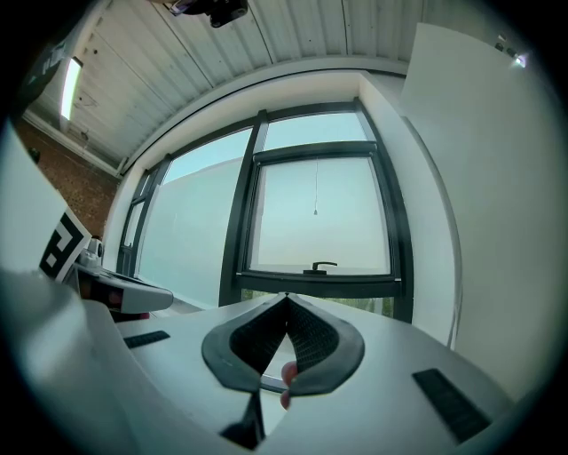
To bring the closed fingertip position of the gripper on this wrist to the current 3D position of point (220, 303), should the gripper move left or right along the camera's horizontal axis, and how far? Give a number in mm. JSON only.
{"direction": "left", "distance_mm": 357}

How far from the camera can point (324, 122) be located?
0.993 meters

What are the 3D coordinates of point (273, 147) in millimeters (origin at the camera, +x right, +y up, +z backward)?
(-110, 682, -1022)

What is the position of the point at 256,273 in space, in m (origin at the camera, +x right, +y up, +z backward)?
(-0.159, -0.239, -0.681)

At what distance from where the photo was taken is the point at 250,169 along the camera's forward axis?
2.827 feet

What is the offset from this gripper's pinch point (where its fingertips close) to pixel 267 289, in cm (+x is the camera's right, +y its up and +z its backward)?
(-9.2, -26.0, -54.1)

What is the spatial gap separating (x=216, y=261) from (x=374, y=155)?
1231mm

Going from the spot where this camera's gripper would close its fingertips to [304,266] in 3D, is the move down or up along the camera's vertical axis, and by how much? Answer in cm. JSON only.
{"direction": "down", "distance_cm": 15.0}

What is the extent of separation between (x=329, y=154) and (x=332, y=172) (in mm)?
123

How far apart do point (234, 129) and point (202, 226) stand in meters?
1.087

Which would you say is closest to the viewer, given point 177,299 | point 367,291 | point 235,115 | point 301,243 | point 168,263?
point 367,291

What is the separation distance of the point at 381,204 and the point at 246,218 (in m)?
0.785

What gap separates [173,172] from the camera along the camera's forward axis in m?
1.390

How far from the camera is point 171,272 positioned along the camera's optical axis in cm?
93.5

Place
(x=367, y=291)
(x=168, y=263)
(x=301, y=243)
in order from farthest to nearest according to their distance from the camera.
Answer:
1. (x=168, y=263)
2. (x=301, y=243)
3. (x=367, y=291)

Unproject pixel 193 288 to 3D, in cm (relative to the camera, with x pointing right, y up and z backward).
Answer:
(-70.4, -45.1, -83.4)

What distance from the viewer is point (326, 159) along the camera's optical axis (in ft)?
2.818

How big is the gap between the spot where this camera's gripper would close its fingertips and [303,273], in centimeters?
58.7

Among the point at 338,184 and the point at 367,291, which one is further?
the point at 338,184

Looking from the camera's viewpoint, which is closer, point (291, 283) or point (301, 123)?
point (291, 283)

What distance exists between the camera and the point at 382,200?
0.648m

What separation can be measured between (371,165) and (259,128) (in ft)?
3.031

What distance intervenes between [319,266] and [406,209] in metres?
0.534

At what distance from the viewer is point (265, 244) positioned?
2.573ft

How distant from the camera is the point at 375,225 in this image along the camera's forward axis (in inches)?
26.18

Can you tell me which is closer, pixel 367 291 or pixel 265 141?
pixel 367 291

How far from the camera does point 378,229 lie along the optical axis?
2.151 feet
